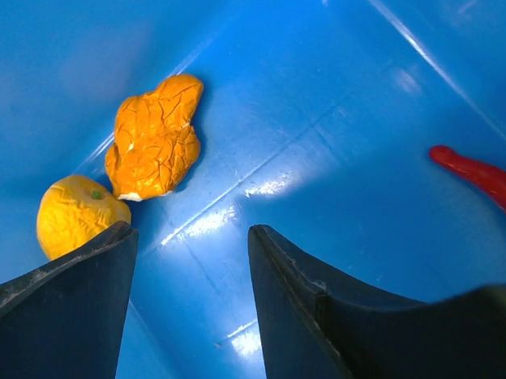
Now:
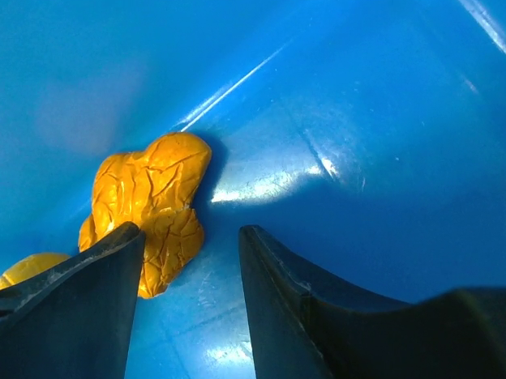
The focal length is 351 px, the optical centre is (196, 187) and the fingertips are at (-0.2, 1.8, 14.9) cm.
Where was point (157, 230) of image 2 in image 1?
[167, 141]
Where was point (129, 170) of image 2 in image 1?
[144, 103]
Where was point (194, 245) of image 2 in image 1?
[194, 151]
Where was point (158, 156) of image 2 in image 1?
[166, 90]
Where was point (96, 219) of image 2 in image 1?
[119, 143]
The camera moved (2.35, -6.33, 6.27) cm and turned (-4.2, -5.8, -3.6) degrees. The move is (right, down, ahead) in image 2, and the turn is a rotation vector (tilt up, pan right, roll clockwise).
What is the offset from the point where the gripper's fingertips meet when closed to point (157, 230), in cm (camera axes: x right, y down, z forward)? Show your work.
In image 1: (167, 141)
Lens distortion: small
With the camera's turn undone = (167, 141) rotated by (4.2, 5.8, 3.6) degrees = (206, 114)
Parallax in y = 114 − 230 = -116 px
Pixels from centre = 114 − 187 = -73 px
Depth = (focal length × move down − pixels from centre × move ahead) ÷ parallax = (351 × (-6.33) − (-73) × 6.27) ÷ (-116) = (-2221.83 − (-457.71)) ÷ (-116) = -1764.12 ÷ (-116) = 15.2 cm
Right of the camera = (x − centre x) × depth ÷ focal length = (157 − 196) × 15.2 ÷ 351 = -1.7 cm
Down from the camera = (y − centre y) × depth ÷ focal length = (230 − 187) × 15.2 ÷ 351 = 1.9 cm
From the fingertips = (right, down, depth) − fingertips = (-1.7, 1.9, 15.2) − (-0.2, 1.8, 14.9) = (-1.5, 0.1, 0.3) cm
Would closing now pinch that exact spot? yes
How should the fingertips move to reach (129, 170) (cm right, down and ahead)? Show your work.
In image 1: (144, 103)
Lens distortion: small
With the camera's turn undone = (144, 103) rotated by (4.2, 5.8, 3.6) degrees = (185, 74)
Parallax in y = 74 − 170 = -96 px
Pixels from centre = 74 − 187 = -113 px
Depth = (focal length × move down − pixels from centre × move ahead) ÷ parallax = (351 × (-6.33) − (-113) × 6.27) ÷ (-96) = (-2221.83 − (-708.51)) ÷ (-96) = -1513.32 ÷ (-96) = 15.8 cm
Right of the camera = (x − centre x) × depth ÷ focal length = (129 − 196) × 15.8 ÷ 351 = -3.0 cm
Down from the camera = (y − centre y) × depth ÷ focal length = (170 − 187) × 15.8 ÷ 351 = -0.8 cm
From the fingertips = (right, down, depth) − fingertips = (-3.0, -0.8, 15.8) − (-0.2, 1.8, 14.9) = (-2.8, -2.6, 0.9) cm
Would closing now pinch that exact spot? no
